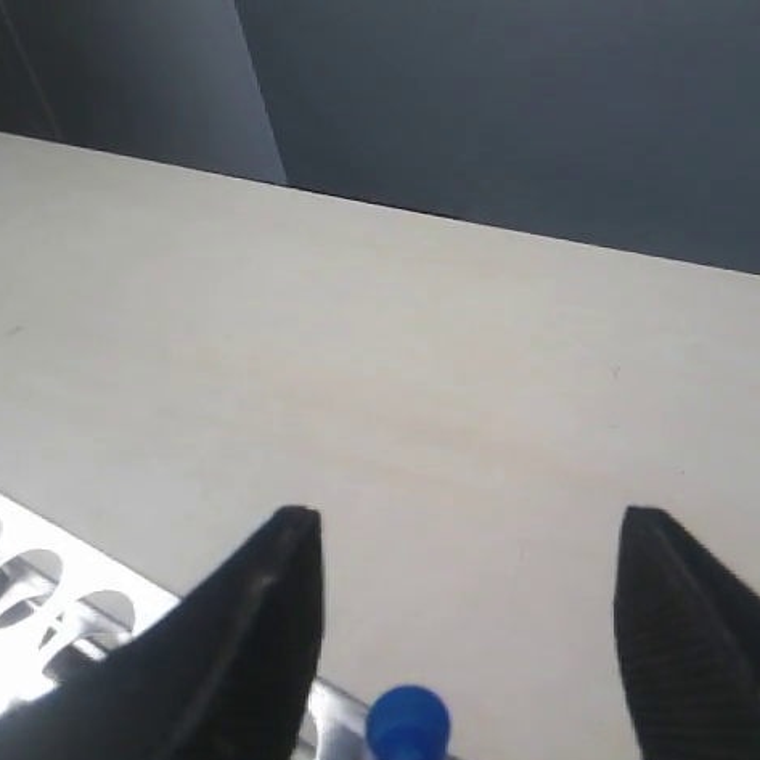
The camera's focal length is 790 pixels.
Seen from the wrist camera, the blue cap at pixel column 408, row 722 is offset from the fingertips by 0.01 m to the left.
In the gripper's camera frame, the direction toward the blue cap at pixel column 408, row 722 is down.
